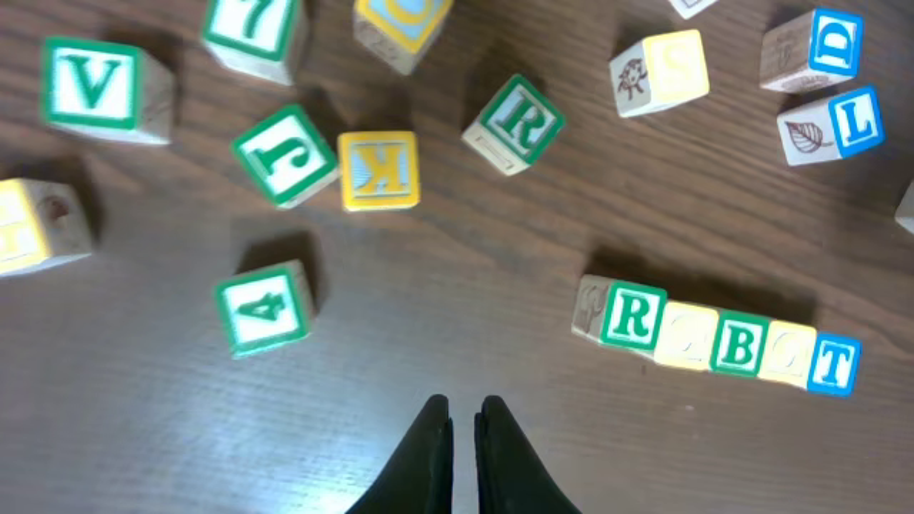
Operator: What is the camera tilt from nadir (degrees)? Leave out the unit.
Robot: 12
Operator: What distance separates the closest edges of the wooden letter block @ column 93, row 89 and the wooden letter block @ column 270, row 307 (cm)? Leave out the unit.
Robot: 6.2
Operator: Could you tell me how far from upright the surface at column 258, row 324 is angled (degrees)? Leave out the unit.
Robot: 89
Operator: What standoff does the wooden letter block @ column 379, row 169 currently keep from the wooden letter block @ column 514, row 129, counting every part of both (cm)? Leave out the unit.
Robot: 2.5
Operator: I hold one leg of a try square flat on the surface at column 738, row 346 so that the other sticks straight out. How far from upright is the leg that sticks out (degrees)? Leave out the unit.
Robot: 1
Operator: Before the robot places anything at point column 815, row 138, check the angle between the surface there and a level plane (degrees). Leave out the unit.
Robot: 89
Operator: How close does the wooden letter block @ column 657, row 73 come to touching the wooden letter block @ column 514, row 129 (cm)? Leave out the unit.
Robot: 4.4
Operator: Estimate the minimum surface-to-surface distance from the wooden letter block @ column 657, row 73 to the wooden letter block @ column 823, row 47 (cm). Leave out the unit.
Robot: 5.6
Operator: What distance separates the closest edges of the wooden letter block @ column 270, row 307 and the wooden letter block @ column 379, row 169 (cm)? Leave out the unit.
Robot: 3.0
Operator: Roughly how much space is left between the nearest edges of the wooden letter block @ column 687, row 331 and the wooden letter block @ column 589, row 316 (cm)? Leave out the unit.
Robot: 2.6
